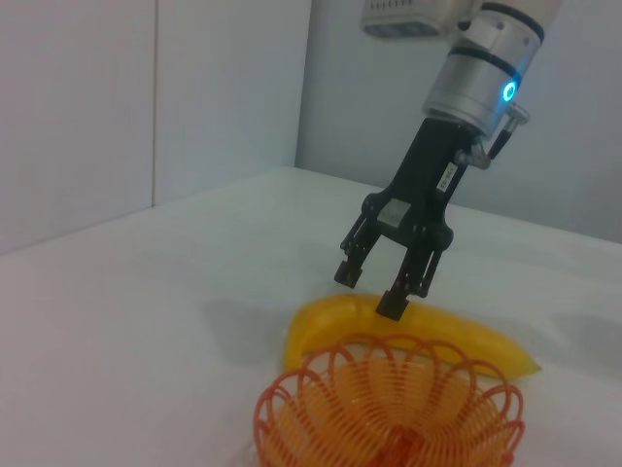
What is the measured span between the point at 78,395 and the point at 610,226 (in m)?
0.847

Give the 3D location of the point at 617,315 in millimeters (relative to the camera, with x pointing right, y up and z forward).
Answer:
(309, -79, 591)

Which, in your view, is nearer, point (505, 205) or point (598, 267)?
point (598, 267)

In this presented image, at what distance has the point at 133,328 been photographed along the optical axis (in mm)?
458

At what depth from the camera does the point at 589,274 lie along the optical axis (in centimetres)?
68.8

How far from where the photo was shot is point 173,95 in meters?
0.721

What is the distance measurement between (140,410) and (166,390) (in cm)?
2.5

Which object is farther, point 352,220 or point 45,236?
point 352,220

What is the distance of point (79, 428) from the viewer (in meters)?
0.346

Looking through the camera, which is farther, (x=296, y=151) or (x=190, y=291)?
(x=296, y=151)

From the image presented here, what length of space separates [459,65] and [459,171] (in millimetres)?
77

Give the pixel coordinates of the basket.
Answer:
[283,390]

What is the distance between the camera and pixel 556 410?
423mm

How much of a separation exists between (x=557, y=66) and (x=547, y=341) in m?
0.544

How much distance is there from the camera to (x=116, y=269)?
0.554m

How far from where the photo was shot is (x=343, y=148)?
1.065m

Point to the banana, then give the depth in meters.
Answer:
[457,341], 0.467 meters

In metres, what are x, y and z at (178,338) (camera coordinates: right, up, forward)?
(-0.096, -0.078, 0.453)

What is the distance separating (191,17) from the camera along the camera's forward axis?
2.362 ft
